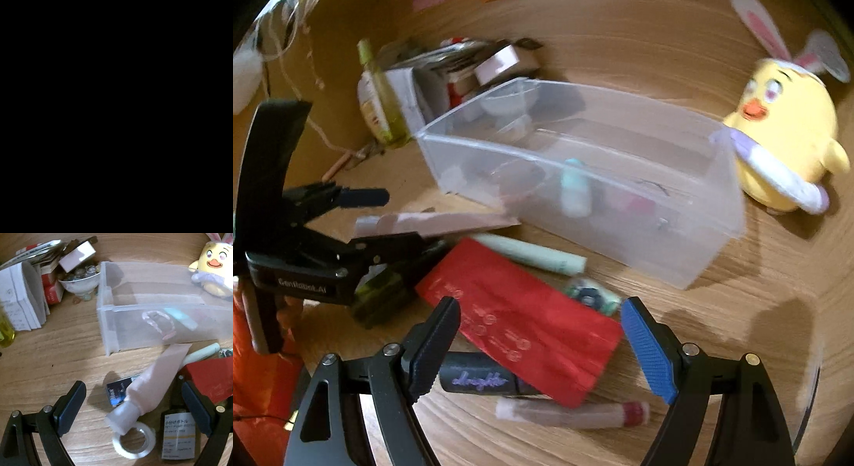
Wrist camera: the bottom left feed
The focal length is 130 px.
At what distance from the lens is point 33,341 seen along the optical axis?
19.9 cm

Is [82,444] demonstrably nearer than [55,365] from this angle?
Yes

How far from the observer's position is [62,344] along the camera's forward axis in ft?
0.626

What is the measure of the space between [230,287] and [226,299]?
5.7 centimetres

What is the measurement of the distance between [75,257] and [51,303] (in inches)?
4.20

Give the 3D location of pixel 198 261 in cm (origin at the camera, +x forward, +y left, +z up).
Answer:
(27.6, -24.7, 28.2)

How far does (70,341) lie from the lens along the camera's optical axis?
0.193 metres

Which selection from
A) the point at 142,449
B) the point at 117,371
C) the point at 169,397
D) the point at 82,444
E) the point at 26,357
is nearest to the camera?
the point at 142,449

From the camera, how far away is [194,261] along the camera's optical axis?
11.54 inches

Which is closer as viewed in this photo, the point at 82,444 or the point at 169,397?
the point at 82,444

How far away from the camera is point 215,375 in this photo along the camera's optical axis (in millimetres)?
115

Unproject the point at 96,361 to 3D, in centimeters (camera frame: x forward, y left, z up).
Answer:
(17.0, 2.7, -1.6)

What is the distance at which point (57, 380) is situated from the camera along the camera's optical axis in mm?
156

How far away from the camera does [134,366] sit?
6.42 inches

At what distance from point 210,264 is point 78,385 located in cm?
39.2

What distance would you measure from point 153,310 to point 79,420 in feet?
0.467

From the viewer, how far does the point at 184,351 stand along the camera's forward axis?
14.8cm

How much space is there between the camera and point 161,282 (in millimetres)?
244

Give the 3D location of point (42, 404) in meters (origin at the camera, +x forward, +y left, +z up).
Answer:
(0.135, 0.098, -0.070)

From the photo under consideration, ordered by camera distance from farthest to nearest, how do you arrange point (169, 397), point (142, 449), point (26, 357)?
point (26, 357) → point (169, 397) → point (142, 449)

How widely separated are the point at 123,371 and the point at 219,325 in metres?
0.163

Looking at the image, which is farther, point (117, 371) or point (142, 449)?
point (117, 371)

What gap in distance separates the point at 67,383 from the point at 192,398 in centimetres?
14.0
